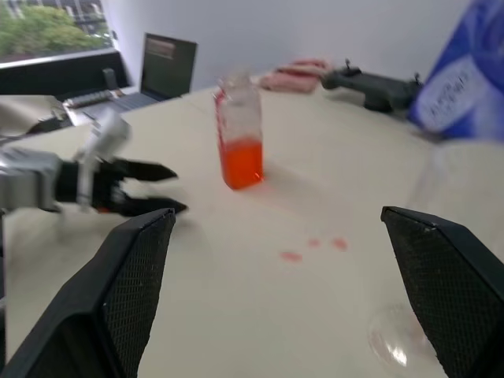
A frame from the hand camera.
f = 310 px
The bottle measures 6.3 cm across.
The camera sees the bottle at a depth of 38.9 cm.
